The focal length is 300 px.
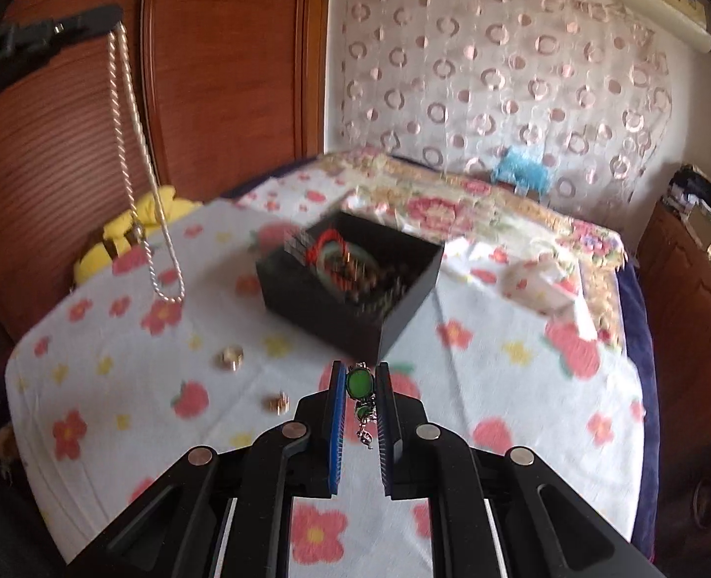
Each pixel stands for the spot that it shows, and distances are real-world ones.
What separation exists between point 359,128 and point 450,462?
2.365 m

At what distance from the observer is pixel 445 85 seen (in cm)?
157.9

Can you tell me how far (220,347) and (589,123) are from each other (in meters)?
2.097

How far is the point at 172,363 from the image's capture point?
235mm

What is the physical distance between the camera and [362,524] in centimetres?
15.0

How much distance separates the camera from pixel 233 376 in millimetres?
231

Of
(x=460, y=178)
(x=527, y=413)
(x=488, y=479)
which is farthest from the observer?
(x=460, y=178)

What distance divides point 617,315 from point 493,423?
33.15 inches

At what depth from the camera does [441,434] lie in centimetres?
7.2

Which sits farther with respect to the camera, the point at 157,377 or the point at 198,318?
the point at 198,318

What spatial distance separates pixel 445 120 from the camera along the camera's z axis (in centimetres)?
173.4

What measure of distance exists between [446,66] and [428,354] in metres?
1.994

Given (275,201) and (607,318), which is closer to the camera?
(607,318)

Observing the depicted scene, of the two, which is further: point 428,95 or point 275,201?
point 428,95

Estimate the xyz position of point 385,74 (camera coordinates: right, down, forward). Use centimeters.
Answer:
(20.2, -148.5, 171.7)

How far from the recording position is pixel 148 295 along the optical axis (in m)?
0.300

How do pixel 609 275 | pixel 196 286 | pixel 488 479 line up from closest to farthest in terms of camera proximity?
pixel 488 479, pixel 196 286, pixel 609 275

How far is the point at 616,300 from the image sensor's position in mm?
724

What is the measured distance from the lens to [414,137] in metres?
1.914

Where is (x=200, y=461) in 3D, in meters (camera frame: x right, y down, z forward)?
(-0.040, 0.043, 0.061)

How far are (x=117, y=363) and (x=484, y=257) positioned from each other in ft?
2.921

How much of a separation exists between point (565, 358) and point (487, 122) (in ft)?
6.176

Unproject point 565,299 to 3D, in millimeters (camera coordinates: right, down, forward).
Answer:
(470, 20, 566)
